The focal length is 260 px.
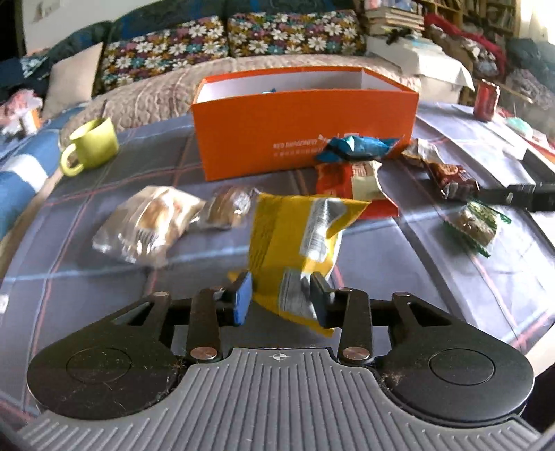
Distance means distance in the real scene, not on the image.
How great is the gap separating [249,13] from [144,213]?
1434 mm

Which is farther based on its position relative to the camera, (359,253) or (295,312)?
(359,253)

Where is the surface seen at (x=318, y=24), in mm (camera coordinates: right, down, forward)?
(200, -1075, 1136)

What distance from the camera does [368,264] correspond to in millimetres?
216

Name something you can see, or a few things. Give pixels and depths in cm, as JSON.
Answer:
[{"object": "plaid tablecloth", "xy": [87, 250], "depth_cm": 23.5}, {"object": "green packet", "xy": [474, 226], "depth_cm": 21.9}, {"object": "sofa", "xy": [215, 52], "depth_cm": 109.8}, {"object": "orange box", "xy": [305, 128], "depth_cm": 28.7}, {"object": "red bag", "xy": [350, 186], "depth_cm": 25.3}, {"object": "blue wrapper", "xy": [357, 147], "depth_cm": 26.2}]

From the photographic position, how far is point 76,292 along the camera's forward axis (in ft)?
0.63

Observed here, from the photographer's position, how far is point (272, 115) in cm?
26.9

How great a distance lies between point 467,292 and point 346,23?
4.989 feet

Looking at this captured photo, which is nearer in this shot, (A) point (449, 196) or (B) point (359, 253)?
(B) point (359, 253)

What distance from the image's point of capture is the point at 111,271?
0.703ft

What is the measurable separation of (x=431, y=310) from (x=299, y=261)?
0.08m

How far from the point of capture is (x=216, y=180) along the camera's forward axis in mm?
316

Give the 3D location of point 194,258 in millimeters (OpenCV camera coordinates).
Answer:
(-82, 38, 227)

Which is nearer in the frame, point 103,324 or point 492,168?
point 103,324

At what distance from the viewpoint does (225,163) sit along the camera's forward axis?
0.30 meters

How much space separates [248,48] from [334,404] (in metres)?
1.41

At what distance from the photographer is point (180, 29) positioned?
3.439 ft

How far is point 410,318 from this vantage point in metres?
0.07
